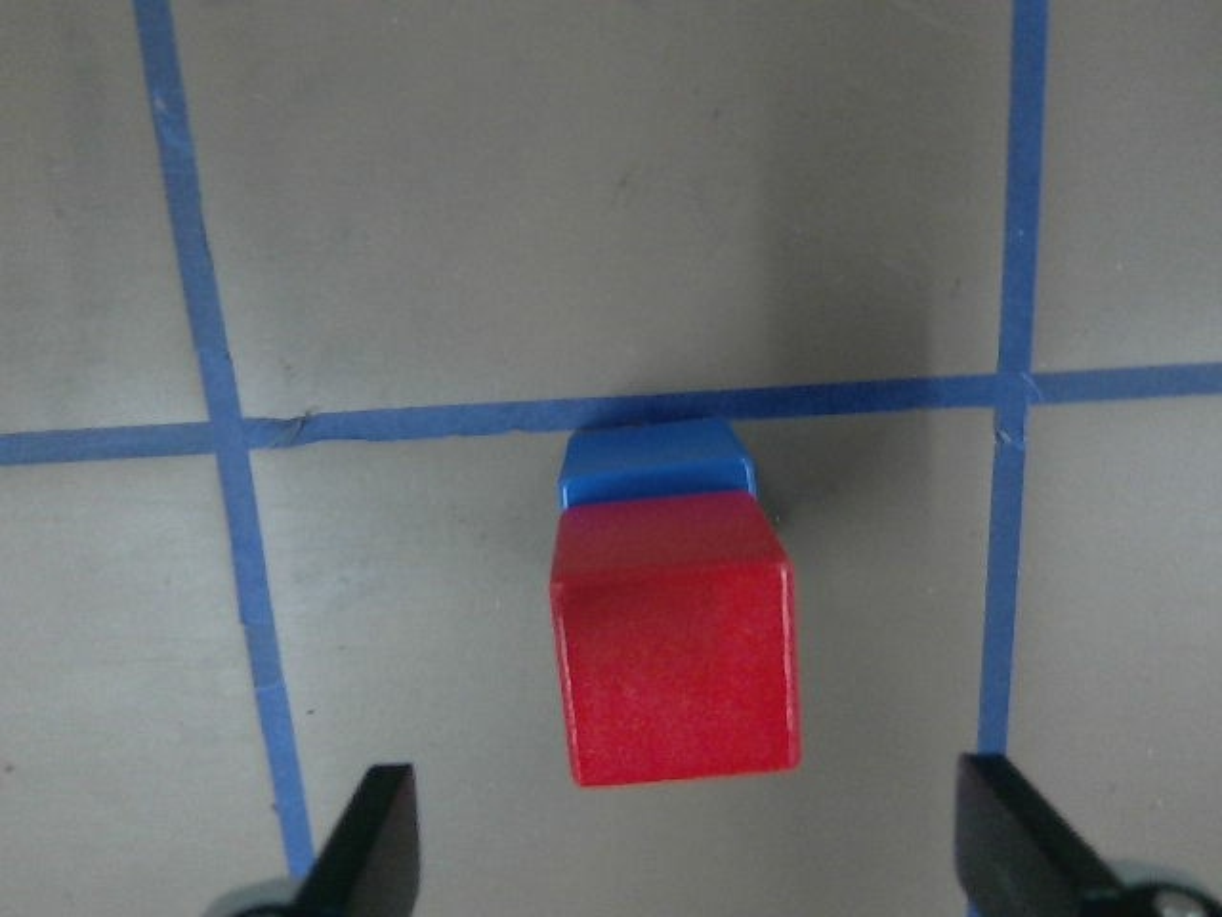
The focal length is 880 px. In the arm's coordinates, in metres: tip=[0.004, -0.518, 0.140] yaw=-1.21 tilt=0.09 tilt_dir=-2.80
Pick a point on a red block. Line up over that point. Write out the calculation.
Red block: at (673, 587)
Where the gripper would land: (673, 717)
Gap right in the picture ≈ 0.000 m
Gap up in the picture ≈ 0.029 m
Picture right, in the arm's axes = (cos(yaw), sin(yaw)) = (cos(-1.21), sin(-1.21)) = (0.353, -0.936)
Picture up, in the arm's axes = (-sin(yaw), cos(yaw)) = (0.936, 0.353)
Move = gap right × picture right + gap up × picture up = 0.000 × (0.353, -0.936) + 0.029 × (0.936, 0.353) = (0.027, 0.010) m
Goal = tip + move = (0.004, -0.518) + (0.027, 0.010) = (0.031, -0.508) m
Distance to move = √(0.027² + 0.010²) = 0.029 m
Lined up before the move (within 0.02 m)? 0.029 ≥ 0.02, so no
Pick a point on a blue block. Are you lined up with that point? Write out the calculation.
Blue block: at (690, 457)
Where the gripper would land: (673, 717)
Gap right in the picture ≈ 0.008 m
Gap up in the picture ≈ 0.046 m
Picture right, in the arm's axes = (cos(yaw), sin(yaw)) = (cos(-1.21), sin(-1.21)) = (0.353, -0.936)
Picture up, in the arm's axes = (-sin(yaw), cos(yaw)) = (0.936, 0.353)
Move = gap right × picture right + gap up × picture up = 0.008 × (0.353, -0.936) + 0.046 × (0.936, 0.353) = (0.046, 0.009) m
Goal = tip + move = (0.004, -0.518) + (0.046, 0.009) = (0.050, -0.509) m
Distance to move = √(0.046² + 0.009²) = 0.047 m
Lined up (within 0.02 m)? 0.047 ≥ 0.02, so no
